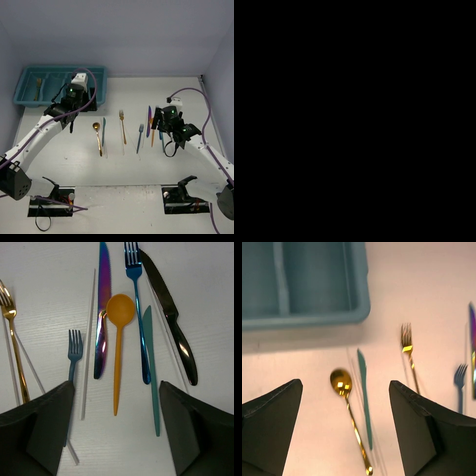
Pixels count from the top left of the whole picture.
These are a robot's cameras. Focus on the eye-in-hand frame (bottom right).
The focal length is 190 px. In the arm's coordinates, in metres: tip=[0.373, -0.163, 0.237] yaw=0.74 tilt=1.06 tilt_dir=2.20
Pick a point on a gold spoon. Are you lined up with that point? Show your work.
Gold spoon: at (341, 381)
Spot straight below the gripper: (328, 389)
Error right in the picture: about 0.022 m
Error up in the picture: about 0.015 m
Picture right, in the arm's axes = (cos(yaw), sin(yaw)) = (cos(0.74), sin(0.74)) = (0.738, 0.674)
Picture up, in the arm's axes = (-sin(yaw), cos(yaw)) = (-0.674, 0.738)
Move = error right * picture right + error up * picture up = 0.022 * (0.738, 0.674) + 0.015 * (-0.674, 0.738) = (0.006, 0.026) m
Target = tip + move = (0.373, -0.163) + (0.006, 0.026) = (0.379, -0.137) m
Length of the move = sqrt(0.006^2 + 0.026^2) = 0.027 m
Lined up (within 0.02 m)? 0.027 >= 0.02, so no
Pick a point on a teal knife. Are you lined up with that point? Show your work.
Teal knife: at (365, 402)
Spot straight below the gripper: (328, 389)
Error right in the picture: about 0.069 m
Error up in the picture: about -0.025 m
Picture right, in the arm's axes = (cos(yaw), sin(yaw)) = (cos(0.74), sin(0.74)) = (0.738, 0.674)
Picture up, in the arm's axes = (-sin(yaw), cos(yaw)) = (-0.674, 0.738)
Move = error right * picture right + error up * picture up = 0.069 * (0.738, 0.674) + (-0.025) * (-0.674, 0.738) = (0.068, 0.028) m
Target = tip + move = (0.373, -0.163) + (0.068, 0.028) = (0.441, -0.135) m
Length of the move = sqrt(0.068^2 + 0.028^2) = 0.074 m
Lined up (within 0.02 m)? 0.074 >= 0.02, so no
